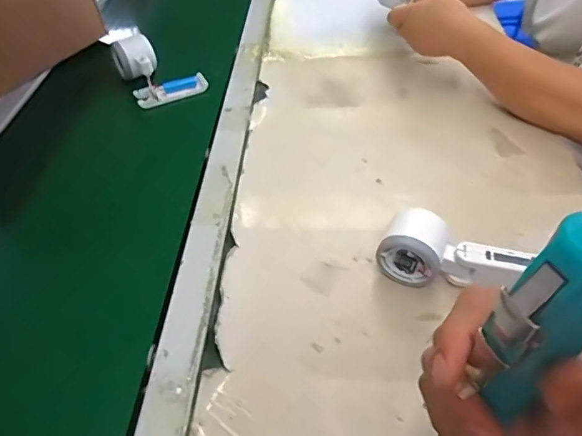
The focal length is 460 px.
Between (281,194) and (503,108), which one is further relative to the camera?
(503,108)

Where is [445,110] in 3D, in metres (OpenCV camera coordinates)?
(0.211, -0.147, 0.634)

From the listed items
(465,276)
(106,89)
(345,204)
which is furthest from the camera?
(106,89)

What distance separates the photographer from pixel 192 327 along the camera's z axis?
41.9cm

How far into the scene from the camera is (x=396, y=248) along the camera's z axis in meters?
0.428

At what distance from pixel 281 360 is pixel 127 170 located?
471 mm

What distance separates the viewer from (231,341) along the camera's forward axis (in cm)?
40.4

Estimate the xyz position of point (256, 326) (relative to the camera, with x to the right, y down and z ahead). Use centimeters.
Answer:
(-3.1, 9.8, 41.6)

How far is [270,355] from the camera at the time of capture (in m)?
0.399

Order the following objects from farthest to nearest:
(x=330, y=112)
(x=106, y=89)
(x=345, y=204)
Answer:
(x=106, y=89)
(x=330, y=112)
(x=345, y=204)

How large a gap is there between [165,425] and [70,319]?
1.017 ft

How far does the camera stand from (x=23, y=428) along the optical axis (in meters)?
0.480

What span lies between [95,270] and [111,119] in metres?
0.259

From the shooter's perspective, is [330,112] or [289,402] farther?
[330,112]

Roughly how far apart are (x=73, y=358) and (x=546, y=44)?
0.846 meters

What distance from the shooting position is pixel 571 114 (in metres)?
0.558

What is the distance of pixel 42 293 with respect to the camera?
0.599 meters

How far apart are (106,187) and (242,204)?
0.305m

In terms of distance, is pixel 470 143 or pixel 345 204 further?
pixel 470 143

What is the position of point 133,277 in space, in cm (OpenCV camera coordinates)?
(-23.1, 8.8, 67.9)

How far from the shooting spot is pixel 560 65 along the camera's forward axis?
56.3 centimetres

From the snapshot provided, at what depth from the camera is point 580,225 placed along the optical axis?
0.167 metres

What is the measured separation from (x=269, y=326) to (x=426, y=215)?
0.180m
